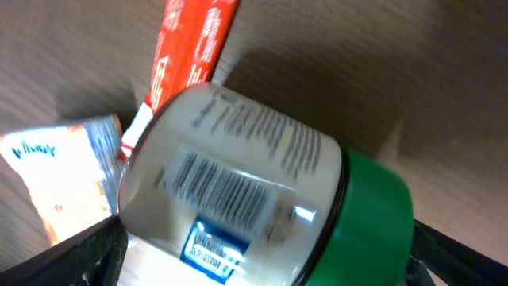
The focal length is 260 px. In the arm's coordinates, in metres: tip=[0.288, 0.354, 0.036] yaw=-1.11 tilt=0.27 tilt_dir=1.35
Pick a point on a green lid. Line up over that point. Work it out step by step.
Green lid: at (366, 254)
Spot straight below the gripper: (251, 236)
Gap right in the image ≈ 0.035 m
Gap up in the image ≈ 0.012 m (measured in the arm's xy plane; from this camera angle, the point appears below the landing spot)
Image right, in the arm's axes = (cos(yaw), sin(yaw)) = (cos(-1.11), sin(-1.11)) = (0.445, -0.896)
Image up, in the arm's axes = (-sin(yaw), cos(yaw)) = (0.896, 0.445)
Move = gap right × image right + gap up × image up = 0.035 × (0.445, -0.896) + 0.012 × (0.896, 0.445) = (0.026, -0.026) m
New position = tip + move = (0.288, 0.354) + (0.026, -0.026) = (0.314, 0.328) m
Length of the move = √(0.026² + (-0.026)²) = 0.037 m
Already lined up (within 0.02 m)? 0.037 ≥ 0.02, so no
